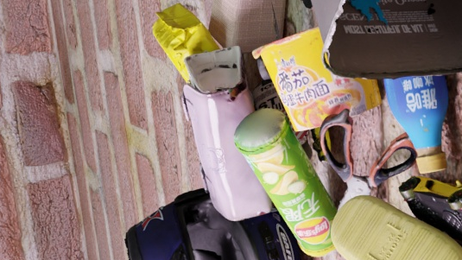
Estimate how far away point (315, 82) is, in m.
0.883
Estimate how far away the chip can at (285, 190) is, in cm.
100.9
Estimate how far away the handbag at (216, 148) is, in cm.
107.9
